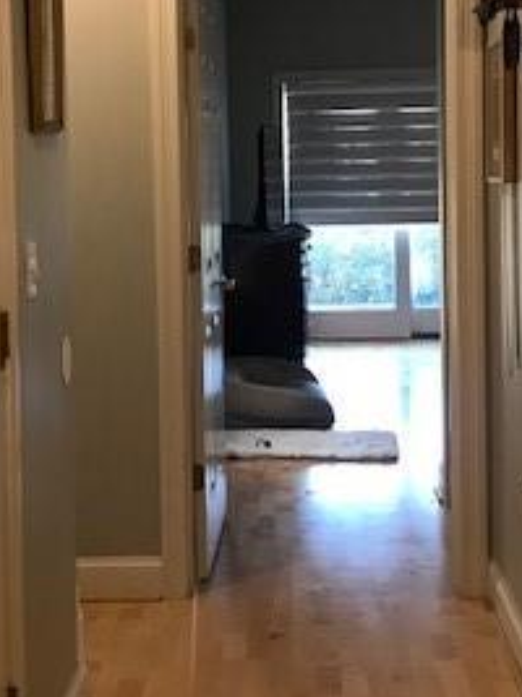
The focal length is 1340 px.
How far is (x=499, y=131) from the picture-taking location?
142 inches

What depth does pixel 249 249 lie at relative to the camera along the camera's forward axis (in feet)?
26.9

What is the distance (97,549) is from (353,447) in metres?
2.21

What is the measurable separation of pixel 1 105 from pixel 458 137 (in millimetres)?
1911

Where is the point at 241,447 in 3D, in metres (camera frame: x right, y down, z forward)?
(-0.09, 0.45, 6.25)

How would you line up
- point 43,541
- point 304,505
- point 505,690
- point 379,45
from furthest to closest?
point 379,45 → point 304,505 → point 505,690 → point 43,541

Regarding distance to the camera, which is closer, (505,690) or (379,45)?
(505,690)

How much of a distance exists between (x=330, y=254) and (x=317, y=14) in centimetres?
172

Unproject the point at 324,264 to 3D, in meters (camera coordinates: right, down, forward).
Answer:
(0.46, -0.61, 9.67)

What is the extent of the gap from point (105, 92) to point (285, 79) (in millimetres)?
5240

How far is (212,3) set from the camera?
5929 millimetres

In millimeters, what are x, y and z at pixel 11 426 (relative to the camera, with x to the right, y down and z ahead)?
(-478, 148, 2582)

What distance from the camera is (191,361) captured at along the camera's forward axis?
4209mm

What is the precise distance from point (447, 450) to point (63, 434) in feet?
5.22

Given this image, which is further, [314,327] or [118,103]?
[314,327]

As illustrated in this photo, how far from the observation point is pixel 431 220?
9.47 m

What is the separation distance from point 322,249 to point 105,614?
579 centimetres

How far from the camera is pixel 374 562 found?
459cm

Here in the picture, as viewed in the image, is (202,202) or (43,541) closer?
(43,541)

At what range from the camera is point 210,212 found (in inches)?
183

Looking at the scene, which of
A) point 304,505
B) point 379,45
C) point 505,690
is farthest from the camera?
point 379,45

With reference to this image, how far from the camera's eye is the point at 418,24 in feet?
29.6

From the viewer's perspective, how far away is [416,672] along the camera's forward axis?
12.0ft
